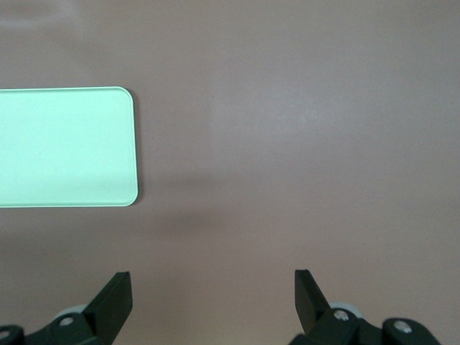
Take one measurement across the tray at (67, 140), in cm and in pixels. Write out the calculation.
True span ≈ 26.8 cm
Edge pixels: (67, 88), (69, 206)
Span in pixels = sqrt((69 - 67)^2 + (206 - 88)^2) = 118 px
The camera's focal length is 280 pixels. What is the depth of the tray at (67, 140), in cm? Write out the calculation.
Depth = focal length * true span / span in pixels = 280 * 26.8 / 118 = 63.6 cm
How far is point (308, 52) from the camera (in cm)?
58.9
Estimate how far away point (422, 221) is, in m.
0.629
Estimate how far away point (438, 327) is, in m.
0.661
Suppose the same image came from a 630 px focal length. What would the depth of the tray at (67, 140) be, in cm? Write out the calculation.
Depth = focal length * true span / span in pixels = 630 * 26.8 / 118 = 143.1 cm
